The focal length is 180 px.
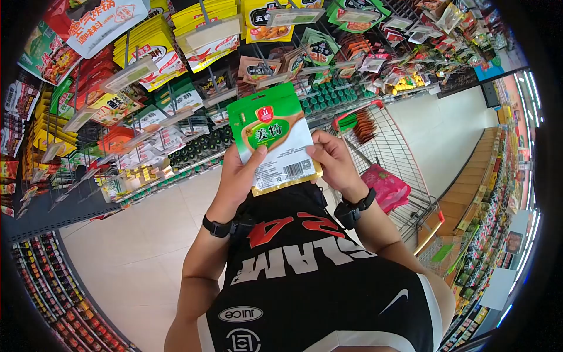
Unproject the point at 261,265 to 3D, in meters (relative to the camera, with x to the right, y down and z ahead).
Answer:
(-0.018, 0.166, 0.274)

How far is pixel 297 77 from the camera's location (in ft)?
2.430

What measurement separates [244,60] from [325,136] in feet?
1.190

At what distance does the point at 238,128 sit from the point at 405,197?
102.4 centimetres

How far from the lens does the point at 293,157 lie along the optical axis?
31.0cm

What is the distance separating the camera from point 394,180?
0.841 m

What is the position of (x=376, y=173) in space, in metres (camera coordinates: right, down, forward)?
(0.621, 0.029, 0.943)

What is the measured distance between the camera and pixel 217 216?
31.9 cm

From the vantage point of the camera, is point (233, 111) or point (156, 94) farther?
point (156, 94)

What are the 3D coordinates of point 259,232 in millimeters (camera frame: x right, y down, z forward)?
(-26, 130, 344)

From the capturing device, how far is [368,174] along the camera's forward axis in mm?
984

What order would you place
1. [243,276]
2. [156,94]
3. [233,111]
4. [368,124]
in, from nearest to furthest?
[243,276] → [233,111] → [156,94] → [368,124]

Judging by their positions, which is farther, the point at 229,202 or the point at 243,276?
the point at 229,202

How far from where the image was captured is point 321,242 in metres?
0.298

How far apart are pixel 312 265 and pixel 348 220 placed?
0.412 feet

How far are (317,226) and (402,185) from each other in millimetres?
788

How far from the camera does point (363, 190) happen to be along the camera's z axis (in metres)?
0.320

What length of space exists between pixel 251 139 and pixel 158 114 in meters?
0.414

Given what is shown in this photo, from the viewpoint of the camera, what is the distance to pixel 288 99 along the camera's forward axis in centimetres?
31.0

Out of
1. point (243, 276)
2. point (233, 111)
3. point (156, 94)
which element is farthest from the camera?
point (156, 94)

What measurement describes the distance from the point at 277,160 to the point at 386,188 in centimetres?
81.4

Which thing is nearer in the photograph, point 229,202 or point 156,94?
point 229,202

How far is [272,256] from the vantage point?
287mm
